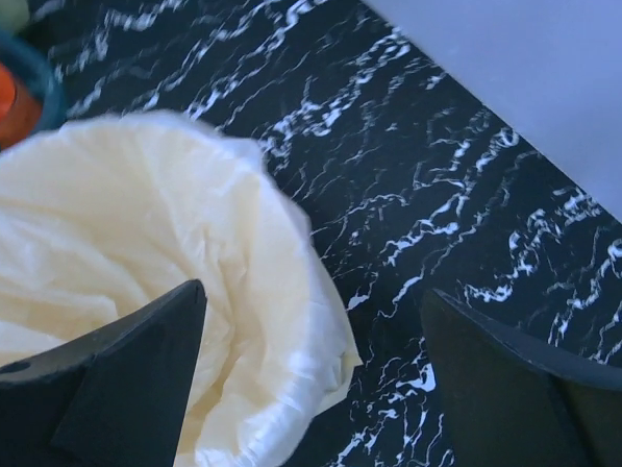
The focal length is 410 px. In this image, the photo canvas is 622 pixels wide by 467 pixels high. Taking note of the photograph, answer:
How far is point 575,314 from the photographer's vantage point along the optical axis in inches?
20.89

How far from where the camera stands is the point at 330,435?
46.2 centimetres

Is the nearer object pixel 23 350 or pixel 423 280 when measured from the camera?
pixel 23 350

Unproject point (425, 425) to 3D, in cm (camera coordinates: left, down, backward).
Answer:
(-13.6, 22.8, -47.5)

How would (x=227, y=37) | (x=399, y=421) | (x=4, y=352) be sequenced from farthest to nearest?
(x=227, y=37), (x=399, y=421), (x=4, y=352)

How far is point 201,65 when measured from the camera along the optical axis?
22.07 inches

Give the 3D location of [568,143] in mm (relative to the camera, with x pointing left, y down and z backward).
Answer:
(-347, -121, -545)

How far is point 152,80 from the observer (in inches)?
21.54

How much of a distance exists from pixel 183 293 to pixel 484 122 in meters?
0.57

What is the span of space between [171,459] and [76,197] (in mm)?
239

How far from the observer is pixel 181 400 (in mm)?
125

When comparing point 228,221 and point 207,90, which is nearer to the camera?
point 228,221

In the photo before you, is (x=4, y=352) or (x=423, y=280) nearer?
(x=4, y=352)

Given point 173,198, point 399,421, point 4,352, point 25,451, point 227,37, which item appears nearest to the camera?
point 25,451

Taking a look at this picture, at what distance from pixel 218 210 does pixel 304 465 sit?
1.067 feet

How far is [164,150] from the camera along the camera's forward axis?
0.28 meters

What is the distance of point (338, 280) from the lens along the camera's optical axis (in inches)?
19.97

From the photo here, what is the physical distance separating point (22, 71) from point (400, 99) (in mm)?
467

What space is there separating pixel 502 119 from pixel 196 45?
44.8cm

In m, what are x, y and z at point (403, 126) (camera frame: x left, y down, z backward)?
(-0.129, -0.149, -0.571)

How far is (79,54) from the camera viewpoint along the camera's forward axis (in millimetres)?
545

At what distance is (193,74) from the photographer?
0.56 metres

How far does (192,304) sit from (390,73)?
544 millimetres
